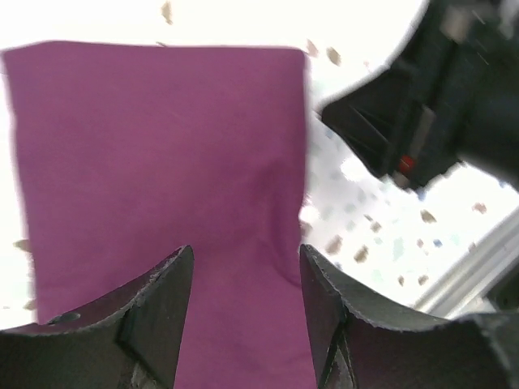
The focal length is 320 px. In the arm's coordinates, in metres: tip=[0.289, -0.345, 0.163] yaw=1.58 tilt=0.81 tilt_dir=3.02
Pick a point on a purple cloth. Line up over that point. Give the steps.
Purple cloth: pixel (154, 150)
Where the gripper would land: (234, 223)
Gap right in the picture ~ -0.057 m
Gap up in the picture ~ 0.055 m
Picture right, in the arm's axes = (cos(yaw), sin(yaw)) = (cos(1.58), sin(1.58)) = (-0.009, 1.000)
Picture up, in the arm's axes = (-sin(yaw), cos(yaw)) = (-1.000, -0.009)
Move = gap right * picture right + gap up * picture up = -0.057 * (-0.009, 1.000) + 0.055 * (-1.000, -0.009) = (-0.054, -0.057) m
Goal = tip + move = (0.289, -0.345) + (-0.054, -0.057) = (0.235, -0.402) m
Length of the move = sqrt((-0.054)**2 + (-0.057)**2) = 0.079 m
Lined up before moving (within 0.02 m)? 0.079 >= 0.02, so no
